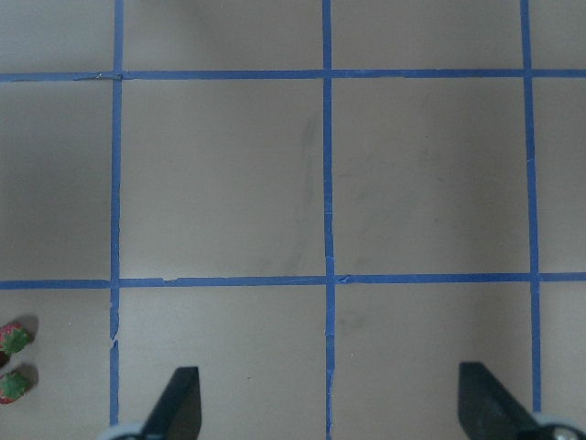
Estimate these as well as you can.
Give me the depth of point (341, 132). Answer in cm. 49.0
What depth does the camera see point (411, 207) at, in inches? 19.3
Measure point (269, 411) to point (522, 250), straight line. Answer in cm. 34.2
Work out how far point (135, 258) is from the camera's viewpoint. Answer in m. 0.481
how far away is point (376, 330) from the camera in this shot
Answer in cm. 48.5
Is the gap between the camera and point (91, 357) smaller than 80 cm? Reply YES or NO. YES
